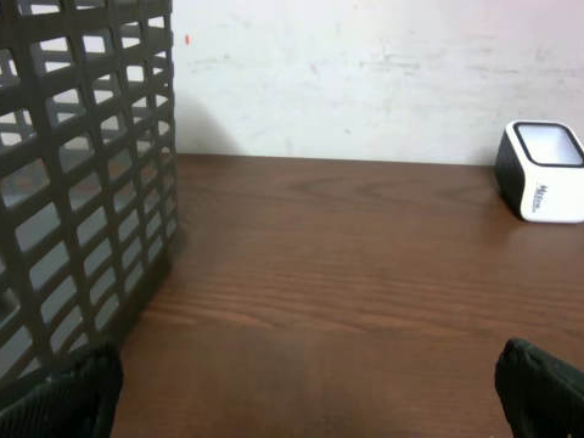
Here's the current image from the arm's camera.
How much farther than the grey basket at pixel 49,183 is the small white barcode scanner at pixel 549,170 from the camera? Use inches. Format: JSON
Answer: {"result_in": 9.3}
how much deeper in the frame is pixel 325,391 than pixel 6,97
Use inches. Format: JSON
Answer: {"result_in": 4.5}
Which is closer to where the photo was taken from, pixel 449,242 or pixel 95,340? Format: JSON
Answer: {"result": "pixel 95,340"}
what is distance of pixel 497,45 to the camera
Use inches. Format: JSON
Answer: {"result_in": 19.7}
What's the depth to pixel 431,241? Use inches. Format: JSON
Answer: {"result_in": 16.5}
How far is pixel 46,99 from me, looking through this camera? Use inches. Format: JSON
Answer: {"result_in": 7.1}
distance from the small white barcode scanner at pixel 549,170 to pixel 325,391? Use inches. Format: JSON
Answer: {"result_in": 13.9}
